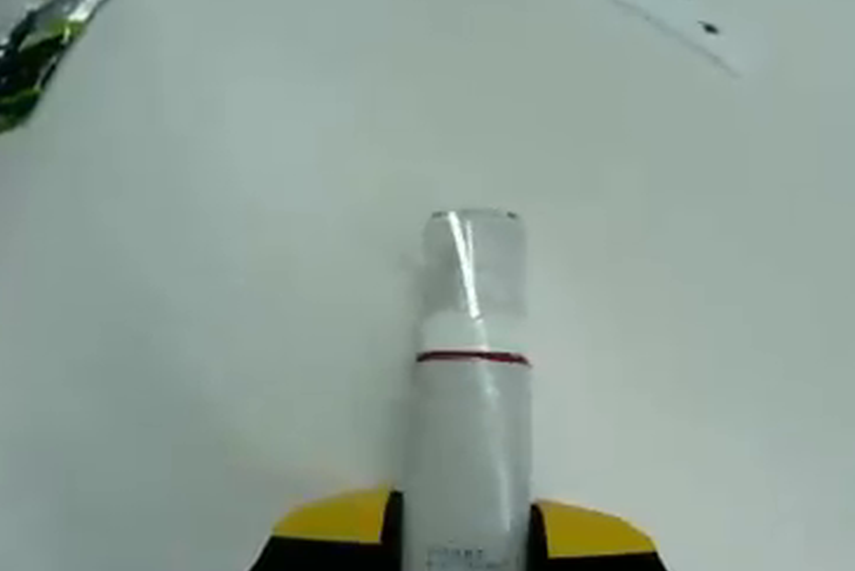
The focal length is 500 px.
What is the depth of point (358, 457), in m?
0.126
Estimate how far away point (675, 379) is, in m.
0.139
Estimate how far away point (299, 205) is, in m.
0.161
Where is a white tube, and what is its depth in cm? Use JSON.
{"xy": [468, 435], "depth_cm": 10.3}
